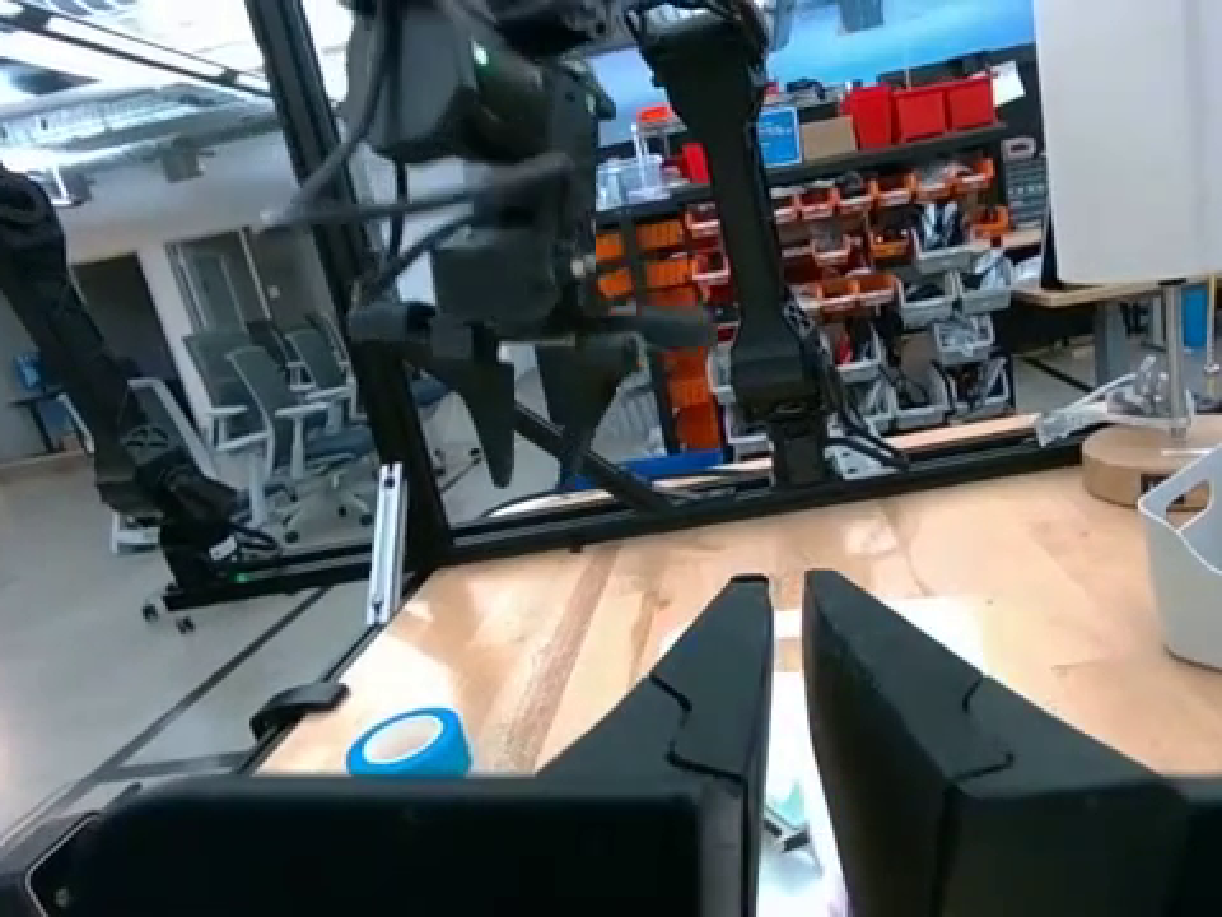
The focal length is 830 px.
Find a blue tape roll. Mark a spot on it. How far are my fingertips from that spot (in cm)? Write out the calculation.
Where the fingertips would meet: pixel (781, 609), depth ≈ 10.9 cm
Blue tape roll: pixel (411, 747), depth ≈ 44.5 cm
Ahead = object depth − fingertip depth = 44.5 − 10.9 = 33.6 cm
Right of the fingertips ≈ -16.7 cm
Down from the fingertips ≈ 13.2 cm
Straight-line distance = √(ahead² + right² + down²) = √(33.6² + (-16.7)² + 13.2²) = 39.8 cm
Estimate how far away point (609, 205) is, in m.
2.997
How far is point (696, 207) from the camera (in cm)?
280.7
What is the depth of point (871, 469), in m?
0.764
